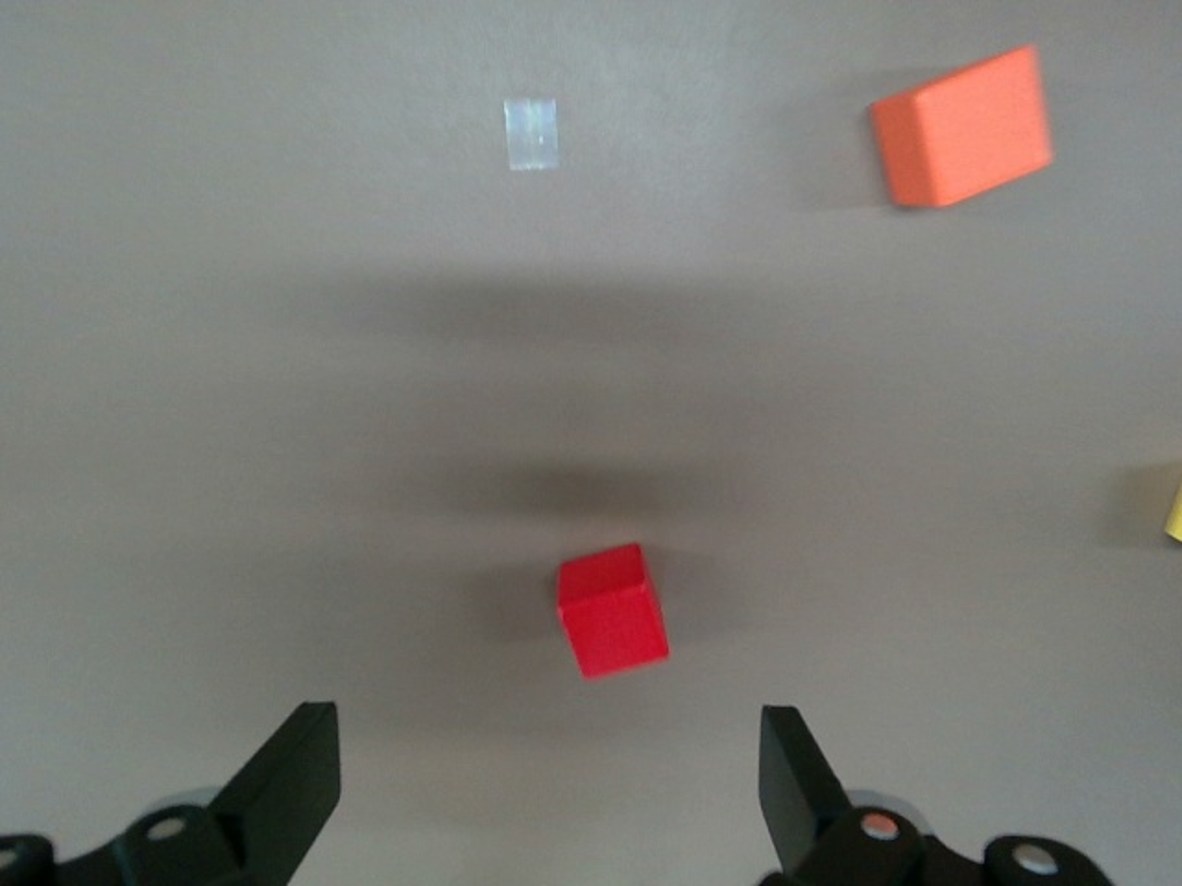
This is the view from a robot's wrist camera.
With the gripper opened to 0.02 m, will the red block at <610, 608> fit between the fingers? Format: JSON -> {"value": false}
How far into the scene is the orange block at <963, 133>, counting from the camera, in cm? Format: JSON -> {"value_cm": 29.8}
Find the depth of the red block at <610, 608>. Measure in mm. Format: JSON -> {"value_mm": 375}
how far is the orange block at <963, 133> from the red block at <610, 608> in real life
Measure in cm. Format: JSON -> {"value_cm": 27.2}
